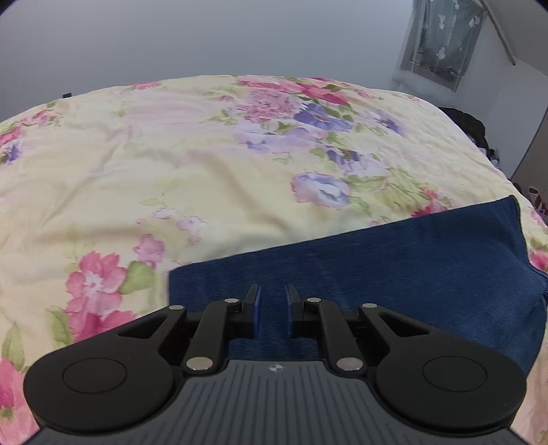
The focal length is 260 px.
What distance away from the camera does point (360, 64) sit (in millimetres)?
1535

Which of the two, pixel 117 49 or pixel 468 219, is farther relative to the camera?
pixel 117 49

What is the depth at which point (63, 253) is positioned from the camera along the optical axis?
7.81 inches

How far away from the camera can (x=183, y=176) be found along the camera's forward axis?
293 millimetres

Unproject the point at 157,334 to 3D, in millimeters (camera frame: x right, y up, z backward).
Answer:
(-37, -34, -70)

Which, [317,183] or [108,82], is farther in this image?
[108,82]

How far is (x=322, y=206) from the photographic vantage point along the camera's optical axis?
0.281m

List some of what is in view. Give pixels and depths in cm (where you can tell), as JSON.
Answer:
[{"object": "curtained window", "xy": [442, 41]}, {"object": "bedspread", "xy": [192, 164], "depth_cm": 30.9}]

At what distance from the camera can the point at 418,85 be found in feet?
5.692

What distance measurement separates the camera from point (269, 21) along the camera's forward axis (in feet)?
3.969

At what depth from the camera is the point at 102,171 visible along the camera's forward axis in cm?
28.1

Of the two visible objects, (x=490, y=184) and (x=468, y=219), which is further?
(x=490, y=184)

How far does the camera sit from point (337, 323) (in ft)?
0.269

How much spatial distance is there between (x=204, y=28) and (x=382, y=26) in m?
1.260

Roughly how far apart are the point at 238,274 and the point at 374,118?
0.483 metres

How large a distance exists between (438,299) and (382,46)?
78.68 inches

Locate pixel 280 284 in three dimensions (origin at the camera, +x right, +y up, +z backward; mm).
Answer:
(5, -48, -215)

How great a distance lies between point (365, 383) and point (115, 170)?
35.2cm
